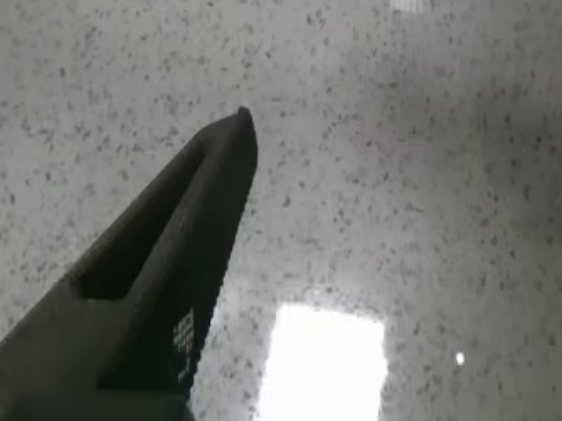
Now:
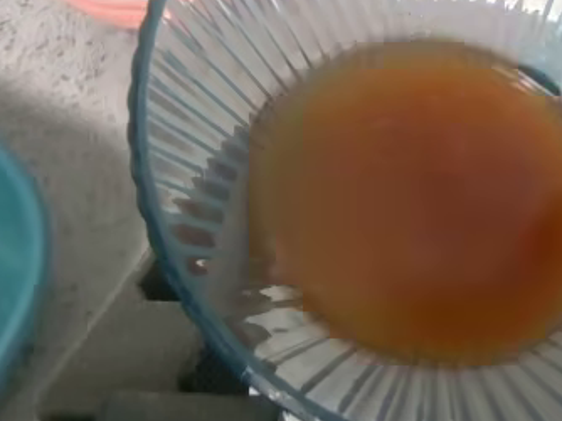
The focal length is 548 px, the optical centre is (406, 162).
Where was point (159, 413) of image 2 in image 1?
on the gripper
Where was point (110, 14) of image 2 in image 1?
out of view
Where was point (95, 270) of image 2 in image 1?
out of view
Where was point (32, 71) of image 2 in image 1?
out of view
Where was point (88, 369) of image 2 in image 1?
on the gripper
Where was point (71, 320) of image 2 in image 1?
out of view
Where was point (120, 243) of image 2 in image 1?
out of view
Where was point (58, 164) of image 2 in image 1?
out of view
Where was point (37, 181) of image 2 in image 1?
out of view
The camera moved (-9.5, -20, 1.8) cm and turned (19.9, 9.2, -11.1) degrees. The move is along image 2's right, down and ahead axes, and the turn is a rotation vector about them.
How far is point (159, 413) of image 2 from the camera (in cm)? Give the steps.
Same point in image 1: it moves with the camera, so can't triangulate
Depth ≈ 6.3 cm
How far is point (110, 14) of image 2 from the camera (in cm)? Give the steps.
Same point in image 1: out of view, so can't triangulate
Depth ≈ 27.6 cm
